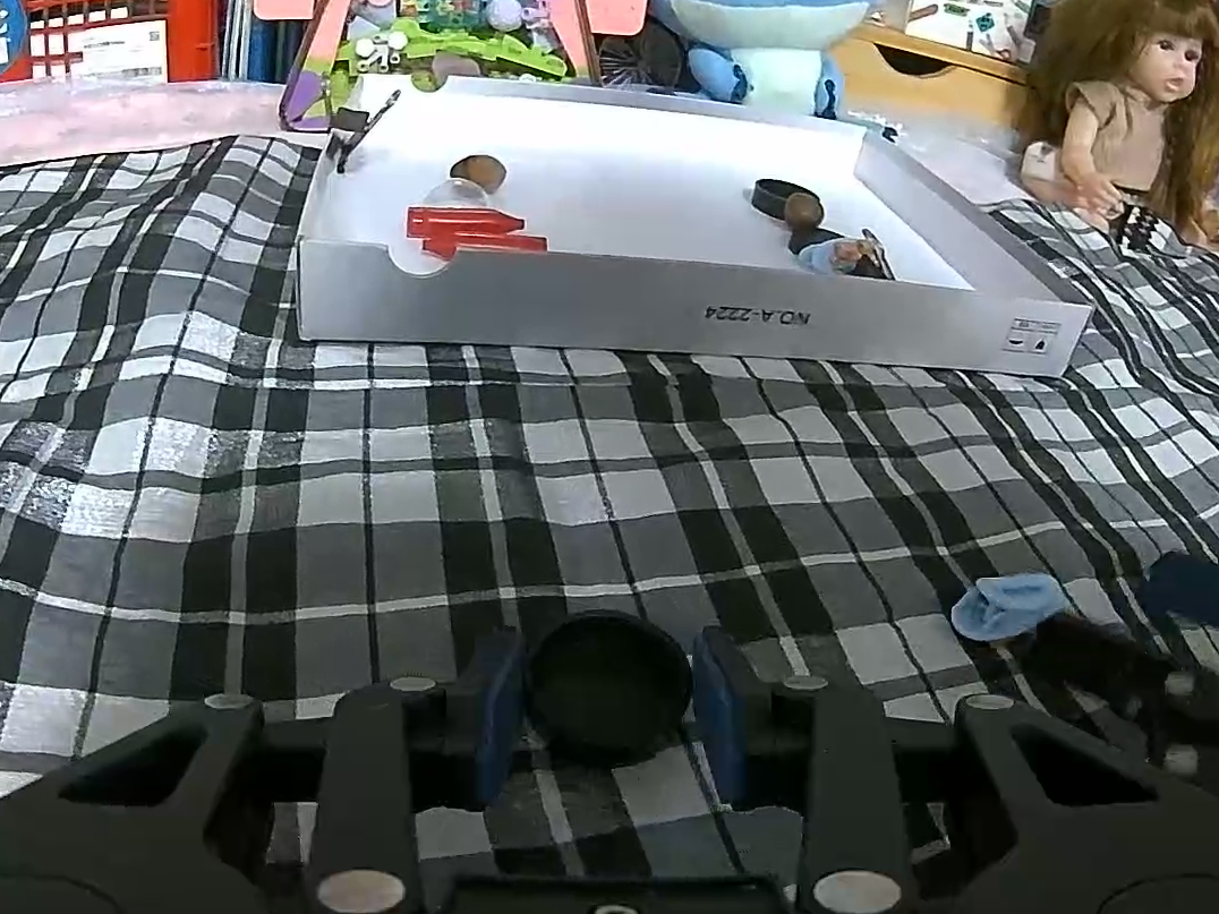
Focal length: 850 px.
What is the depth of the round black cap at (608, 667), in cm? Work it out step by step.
True size ≈ 3.1 cm
Edge pixels: (608, 612), (608, 768)
Size in the image = 768 - 612 = 156 px
Distance from the camera = focal length · true size / size in the image = 850 · 3.1 / 156 = 16.9 cm
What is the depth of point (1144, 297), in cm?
43.7
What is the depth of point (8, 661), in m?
0.137
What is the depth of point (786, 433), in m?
0.252
